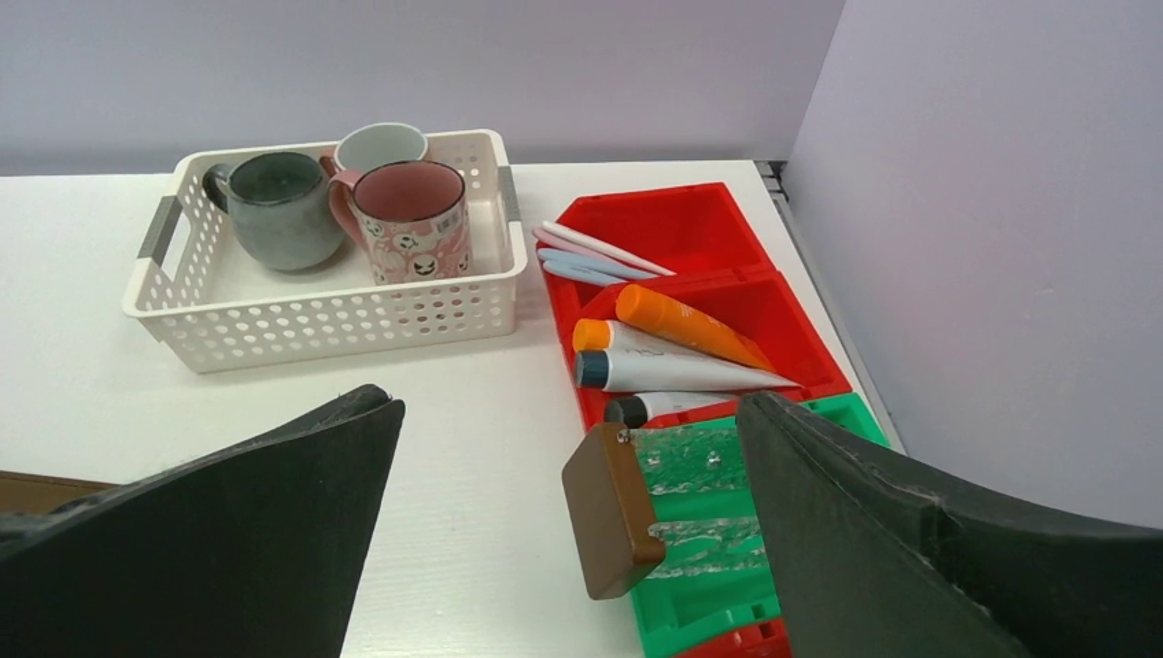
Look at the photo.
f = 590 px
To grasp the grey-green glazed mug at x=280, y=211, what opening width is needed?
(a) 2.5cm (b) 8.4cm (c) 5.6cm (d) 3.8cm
b
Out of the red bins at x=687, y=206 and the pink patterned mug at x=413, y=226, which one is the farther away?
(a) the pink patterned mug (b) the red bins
b
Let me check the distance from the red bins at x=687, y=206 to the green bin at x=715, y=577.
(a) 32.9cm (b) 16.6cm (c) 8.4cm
a
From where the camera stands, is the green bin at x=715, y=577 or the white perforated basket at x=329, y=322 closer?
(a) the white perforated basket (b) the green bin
b
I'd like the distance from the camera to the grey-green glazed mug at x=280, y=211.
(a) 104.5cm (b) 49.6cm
b
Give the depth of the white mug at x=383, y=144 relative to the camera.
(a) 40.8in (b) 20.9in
b
